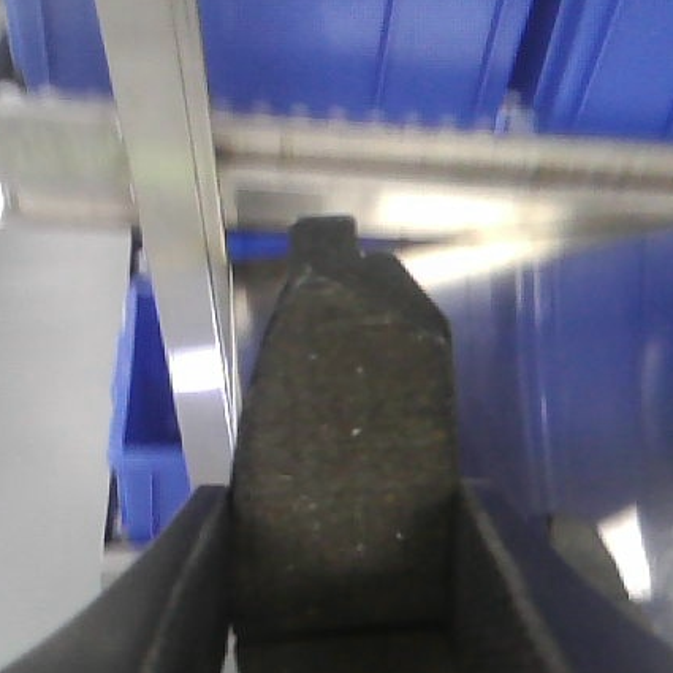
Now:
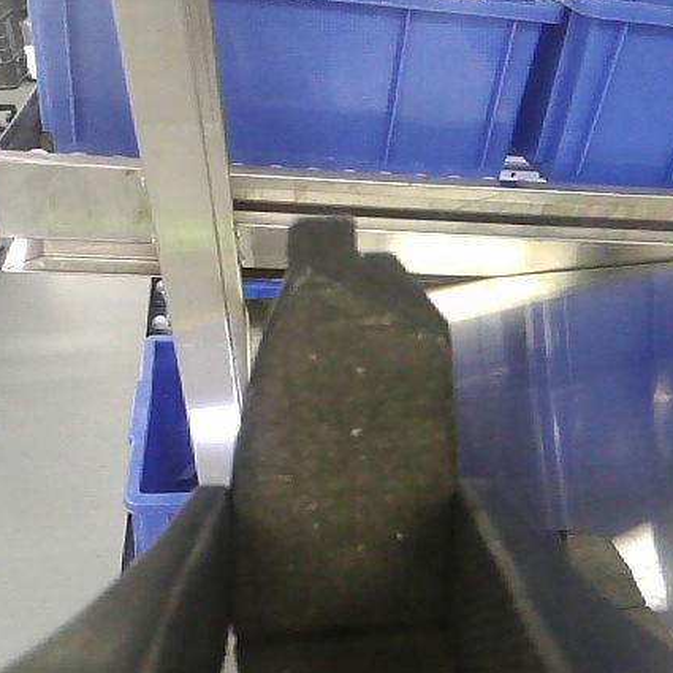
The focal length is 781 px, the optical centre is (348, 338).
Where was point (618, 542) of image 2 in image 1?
[603, 526]
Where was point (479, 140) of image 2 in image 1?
[475, 82]
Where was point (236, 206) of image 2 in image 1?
[218, 155]
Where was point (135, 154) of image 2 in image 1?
[110, 96]
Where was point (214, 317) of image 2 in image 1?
[195, 272]
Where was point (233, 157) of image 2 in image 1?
[214, 99]
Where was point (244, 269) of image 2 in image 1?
[227, 224]
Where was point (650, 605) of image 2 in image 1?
[633, 595]
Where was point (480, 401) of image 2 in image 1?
[468, 371]
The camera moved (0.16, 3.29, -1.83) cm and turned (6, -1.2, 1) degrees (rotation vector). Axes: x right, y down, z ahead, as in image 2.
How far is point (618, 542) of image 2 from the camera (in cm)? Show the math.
Match in image 1: (603, 526)
Lens distortion: small
With the camera's turn undone = (603, 526) rotated by (-6, 1.2, -1) degrees = (634, 612)
Shift in y = 612 - 542 = 70 px
Pixels from centre = 612 - 338 = 274 px
Depth = (focal length * move down - pixels from centre * move ahead) / shift = (781 * 3.29 - 274 * (-1.83)) / 70 = (2569.49 - (-501.42)) / 70 = 3070.91 / 70 = 43.9 cm
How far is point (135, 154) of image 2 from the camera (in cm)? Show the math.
Match in image 1: (110, 96)
Lens distortion: small
With the camera's turn undone = (110, 96) rotated by (-6, 1.2, -1) degrees = (130, 188)
Shift in y = 188 - 154 = 34 px
Pixels from centre = 188 - 338 = -150 px
Depth = (focal length * move down - pixels from centre * move ahead) / shift = (781 * 3.29 - (-150) * (-1.83)) / 34 = (2569.49 - 274.5) / 34 = 2294.99 / 34 = 67.5 cm
